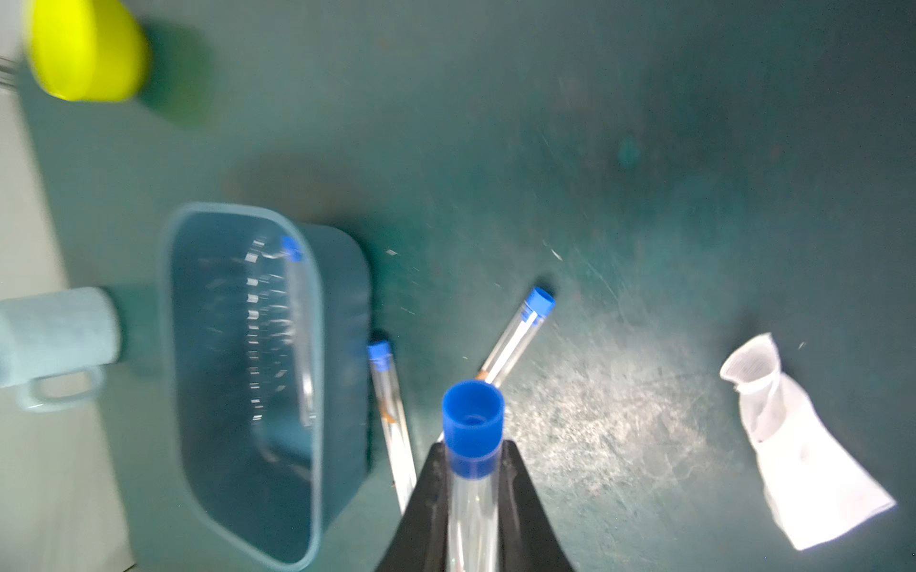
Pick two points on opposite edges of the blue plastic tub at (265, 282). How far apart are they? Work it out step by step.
Physical size ≈ 17.1 cm
Edges: (170, 385), (368, 388)
Size in the image = √((368 - 170)² + (388 - 385)²) = 198 px
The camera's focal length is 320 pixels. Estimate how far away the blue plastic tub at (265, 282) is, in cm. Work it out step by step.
Depth = focal length × physical size / size in the image = 320 × 17.1 / 198 = 27.6 cm
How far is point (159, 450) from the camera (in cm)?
42.4
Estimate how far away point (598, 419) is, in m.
0.203
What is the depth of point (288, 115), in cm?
27.7
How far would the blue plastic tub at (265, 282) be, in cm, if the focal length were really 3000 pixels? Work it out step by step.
Depth = focal length × physical size / size in the image = 3000 × 17.1 / 198 = 259.1 cm
